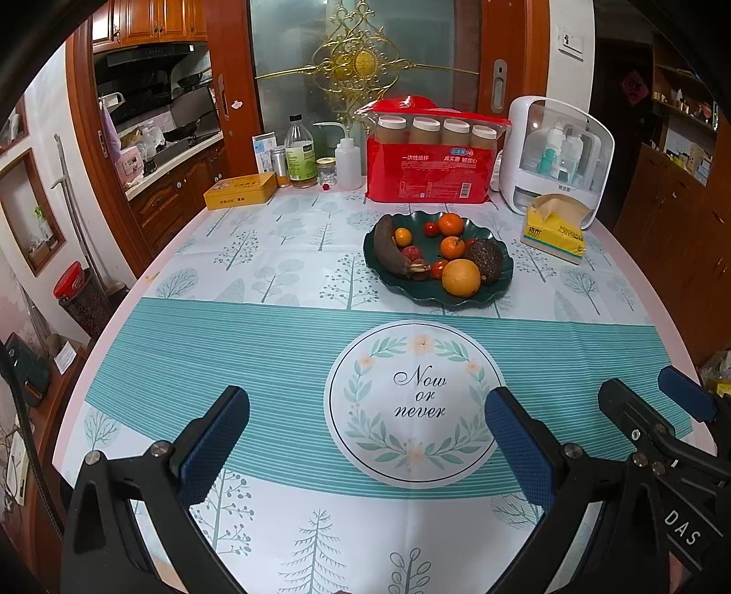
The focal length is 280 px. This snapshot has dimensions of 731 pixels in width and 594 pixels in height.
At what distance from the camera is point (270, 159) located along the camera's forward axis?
674 mm

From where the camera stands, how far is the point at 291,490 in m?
0.219

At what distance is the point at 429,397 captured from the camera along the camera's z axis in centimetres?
28.4

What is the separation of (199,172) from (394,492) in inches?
77.09

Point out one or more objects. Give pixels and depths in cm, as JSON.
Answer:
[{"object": "large orange", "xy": [460, 278], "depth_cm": 34.8}, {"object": "tree-print tablecloth", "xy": [256, 347], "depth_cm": 33.5}, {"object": "dark wrinkled fruit", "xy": [485, 258], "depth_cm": 36.2}, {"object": "dark green scalloped plate", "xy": [501, 283], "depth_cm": 37.7}, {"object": "browned banana", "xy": [389, 247], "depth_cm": 40.4}]

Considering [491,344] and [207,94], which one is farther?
[207,94]

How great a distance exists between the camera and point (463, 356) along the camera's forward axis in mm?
318

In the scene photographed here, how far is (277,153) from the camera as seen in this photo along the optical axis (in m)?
0.622

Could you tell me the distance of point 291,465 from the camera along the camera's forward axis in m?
0.236

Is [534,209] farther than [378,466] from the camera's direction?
Yes

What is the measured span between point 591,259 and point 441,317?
1.356 ft

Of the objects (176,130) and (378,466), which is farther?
(176,130)

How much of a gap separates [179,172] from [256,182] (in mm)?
1158

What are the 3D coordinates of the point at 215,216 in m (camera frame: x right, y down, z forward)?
(-0.369, -0.231, 0.601)

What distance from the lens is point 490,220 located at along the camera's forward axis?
540mm

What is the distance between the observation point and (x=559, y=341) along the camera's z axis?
0.322 metres

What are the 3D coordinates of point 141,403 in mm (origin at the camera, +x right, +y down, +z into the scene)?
(-294, 124, 269)

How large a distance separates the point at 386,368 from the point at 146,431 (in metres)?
0.312
